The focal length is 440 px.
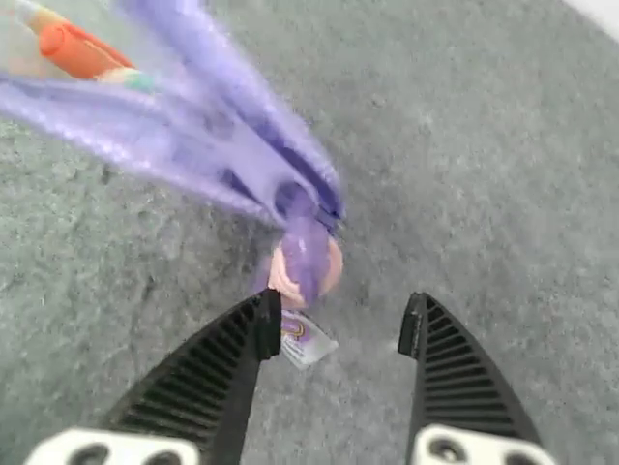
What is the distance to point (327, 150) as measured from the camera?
30.0cm

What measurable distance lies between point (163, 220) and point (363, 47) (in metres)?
0.19

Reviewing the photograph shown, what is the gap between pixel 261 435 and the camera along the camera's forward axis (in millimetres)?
248

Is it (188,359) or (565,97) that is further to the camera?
(565,97)

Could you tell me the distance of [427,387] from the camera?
0.09 m

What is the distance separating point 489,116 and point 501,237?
0.09 m

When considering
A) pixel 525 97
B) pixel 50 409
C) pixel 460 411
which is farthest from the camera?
pixel 525 97

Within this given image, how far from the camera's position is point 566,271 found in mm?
291

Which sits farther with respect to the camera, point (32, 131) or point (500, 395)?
point (32, 131)

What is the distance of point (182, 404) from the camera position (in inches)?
3.51

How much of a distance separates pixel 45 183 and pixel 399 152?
23.1cm

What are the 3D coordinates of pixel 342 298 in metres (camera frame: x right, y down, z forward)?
(0.024, 0.044, 0.272)

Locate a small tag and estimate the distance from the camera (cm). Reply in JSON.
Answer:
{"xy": [308, 343], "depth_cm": 26.2}

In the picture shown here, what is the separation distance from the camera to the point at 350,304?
27.1cm

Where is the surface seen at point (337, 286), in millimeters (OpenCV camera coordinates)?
(21, 36, 273)

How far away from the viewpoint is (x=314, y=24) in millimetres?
330

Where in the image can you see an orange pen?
(78,44)

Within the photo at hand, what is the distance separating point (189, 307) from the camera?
26.2 cm

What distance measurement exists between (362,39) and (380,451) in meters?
0.28
